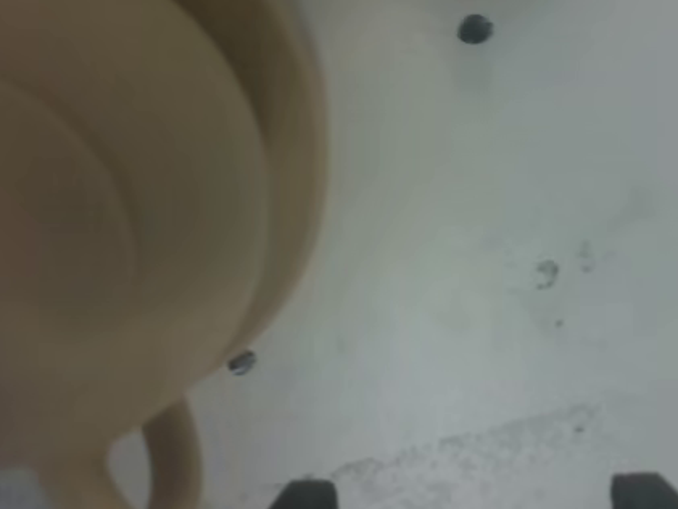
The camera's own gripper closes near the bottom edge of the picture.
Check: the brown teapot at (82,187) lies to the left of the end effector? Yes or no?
yes
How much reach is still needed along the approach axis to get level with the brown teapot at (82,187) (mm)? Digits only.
30
